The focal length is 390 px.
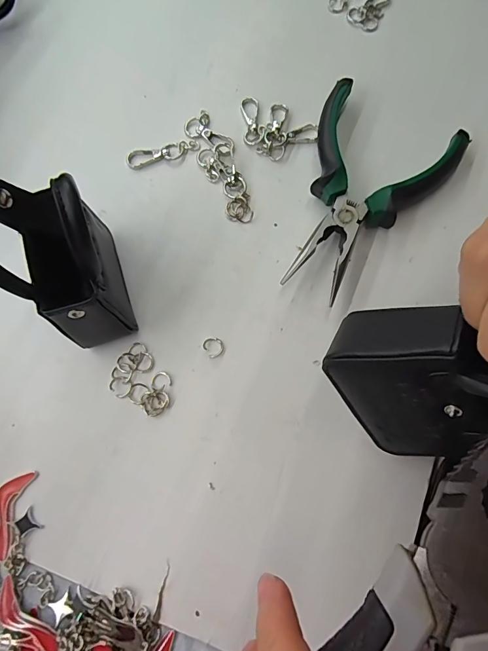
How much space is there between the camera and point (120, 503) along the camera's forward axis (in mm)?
227

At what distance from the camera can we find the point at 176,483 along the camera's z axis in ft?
0.749

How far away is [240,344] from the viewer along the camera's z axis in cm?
24.7

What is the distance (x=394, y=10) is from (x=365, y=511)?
361mm

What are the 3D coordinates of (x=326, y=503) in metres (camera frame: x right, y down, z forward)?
(0.045, 0.097, 0.217)

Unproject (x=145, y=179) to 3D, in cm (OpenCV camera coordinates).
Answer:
(-6.9, -10.2, 27.6)

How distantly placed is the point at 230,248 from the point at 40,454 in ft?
0.562

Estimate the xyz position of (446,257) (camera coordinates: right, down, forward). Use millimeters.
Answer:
(131, -44, 255)

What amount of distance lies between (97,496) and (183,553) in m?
0.059

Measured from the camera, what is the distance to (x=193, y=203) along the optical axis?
0.892ft

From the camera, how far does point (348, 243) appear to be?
0.246 metres

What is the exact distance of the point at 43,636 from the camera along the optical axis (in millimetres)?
206

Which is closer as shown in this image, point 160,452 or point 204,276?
point 160,452

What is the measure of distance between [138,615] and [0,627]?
0.074 m

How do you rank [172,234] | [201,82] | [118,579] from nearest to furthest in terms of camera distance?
[118,579] → [172,234] → [201,82]

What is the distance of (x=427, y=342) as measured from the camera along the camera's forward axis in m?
0.158

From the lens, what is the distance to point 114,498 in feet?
0.748

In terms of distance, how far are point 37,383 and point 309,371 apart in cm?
16.8

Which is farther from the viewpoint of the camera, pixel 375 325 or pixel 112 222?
pixel 112 222

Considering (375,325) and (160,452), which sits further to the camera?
(160,452)

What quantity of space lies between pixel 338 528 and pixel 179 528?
8.8 centimetres

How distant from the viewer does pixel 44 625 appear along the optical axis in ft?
0.685

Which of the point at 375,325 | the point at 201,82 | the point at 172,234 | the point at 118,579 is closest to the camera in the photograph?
the point at 375,325
